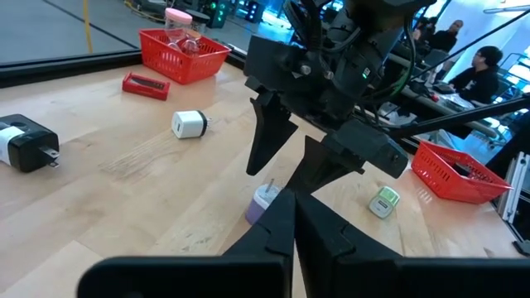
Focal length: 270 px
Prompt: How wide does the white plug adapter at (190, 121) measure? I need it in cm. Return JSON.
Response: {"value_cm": 4.4}

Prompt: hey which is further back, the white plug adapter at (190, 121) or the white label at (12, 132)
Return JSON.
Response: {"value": "white plug adapter"}

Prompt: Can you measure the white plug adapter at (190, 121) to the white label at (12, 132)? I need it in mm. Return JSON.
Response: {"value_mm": 162}

